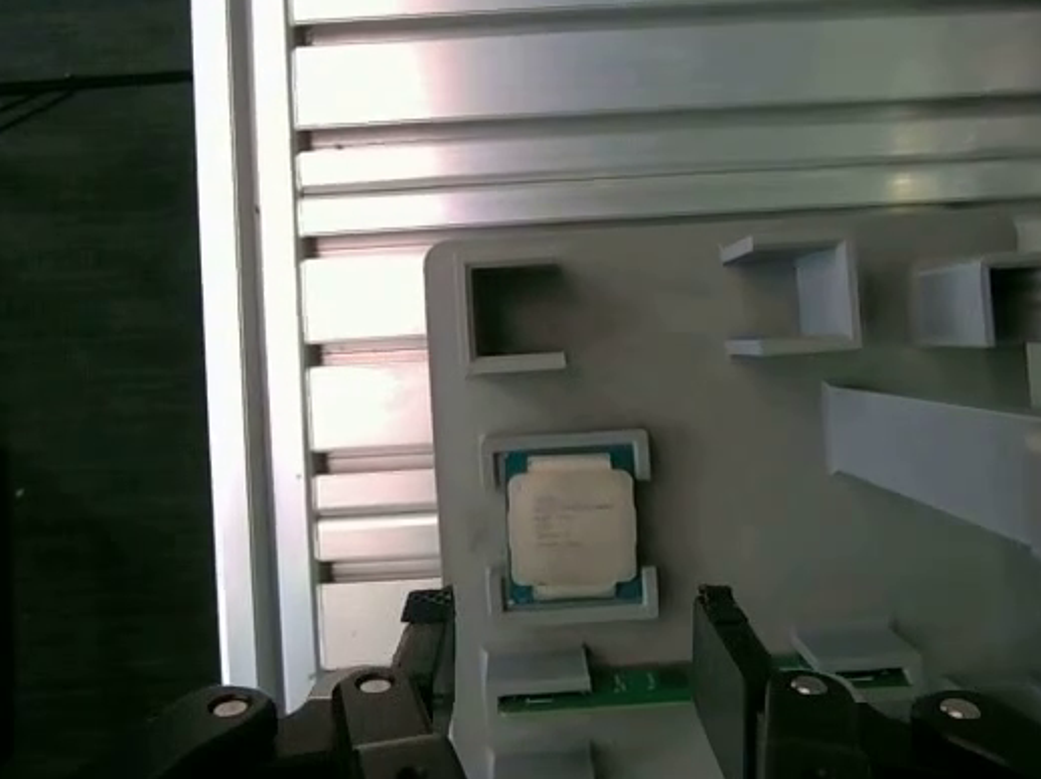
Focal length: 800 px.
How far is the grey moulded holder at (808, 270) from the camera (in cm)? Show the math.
Actual span ≈ 3.8 cm
Opposite edges: (788, 235), (794, 354)
Span in pixels = √((794 - 788)² + (354 - 235)²) = 119 px
Distance = focal length · actual span / span in pixels = 800 · 3.8 / 119 = 25.5 cm
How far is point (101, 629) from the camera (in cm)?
111.2
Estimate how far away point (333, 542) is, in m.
0.293
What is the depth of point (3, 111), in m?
1.048
